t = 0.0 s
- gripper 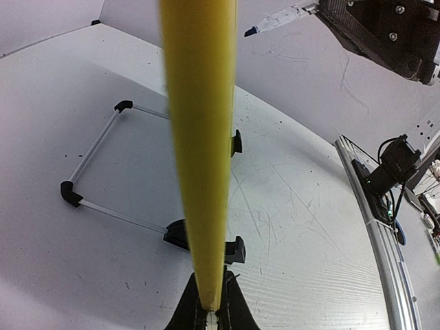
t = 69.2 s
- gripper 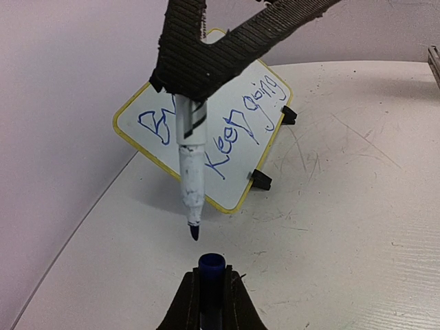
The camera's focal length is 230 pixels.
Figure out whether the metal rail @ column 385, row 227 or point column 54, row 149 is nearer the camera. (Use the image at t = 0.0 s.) point column 54, row 149
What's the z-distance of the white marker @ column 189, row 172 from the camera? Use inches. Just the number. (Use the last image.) 2.8
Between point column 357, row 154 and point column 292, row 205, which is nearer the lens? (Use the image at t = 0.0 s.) point column 292, row 205
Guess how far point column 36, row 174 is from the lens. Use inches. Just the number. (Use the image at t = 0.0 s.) 6.8
